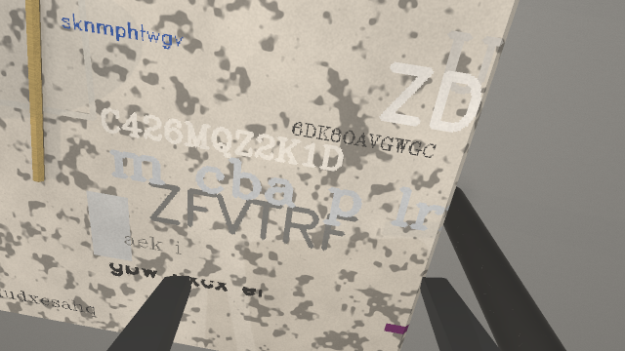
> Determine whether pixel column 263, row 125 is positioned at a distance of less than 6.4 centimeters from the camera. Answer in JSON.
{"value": false}
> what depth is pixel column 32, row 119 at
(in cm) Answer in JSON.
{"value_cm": 12.6}
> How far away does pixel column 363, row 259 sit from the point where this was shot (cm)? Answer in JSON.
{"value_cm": 14.0}
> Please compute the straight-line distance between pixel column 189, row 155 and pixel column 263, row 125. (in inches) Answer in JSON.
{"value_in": 1.2}
